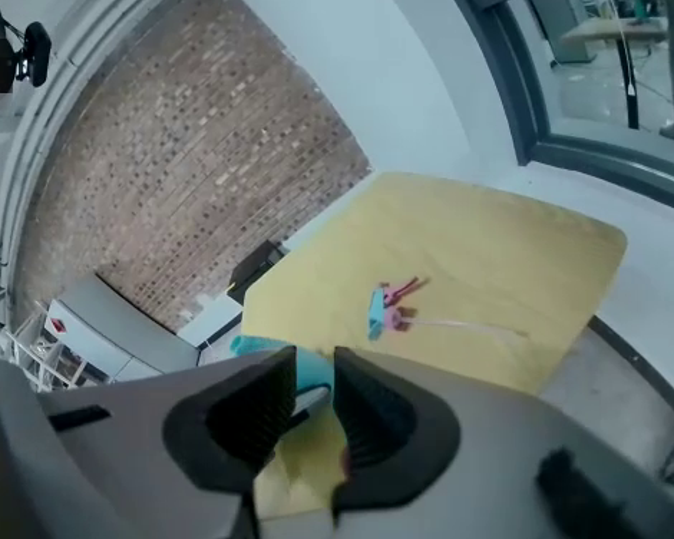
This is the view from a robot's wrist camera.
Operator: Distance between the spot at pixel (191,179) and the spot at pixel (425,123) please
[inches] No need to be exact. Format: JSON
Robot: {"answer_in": 64}
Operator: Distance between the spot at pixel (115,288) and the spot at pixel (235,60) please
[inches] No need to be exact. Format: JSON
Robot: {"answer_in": 94}
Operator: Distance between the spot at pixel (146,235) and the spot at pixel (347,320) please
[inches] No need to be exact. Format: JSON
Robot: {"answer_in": 79}
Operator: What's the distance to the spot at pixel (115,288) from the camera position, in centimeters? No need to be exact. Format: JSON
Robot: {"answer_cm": 158}
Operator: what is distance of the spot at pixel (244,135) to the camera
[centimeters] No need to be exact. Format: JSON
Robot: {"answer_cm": 132}
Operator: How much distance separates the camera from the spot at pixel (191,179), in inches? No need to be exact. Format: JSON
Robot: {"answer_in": 54}
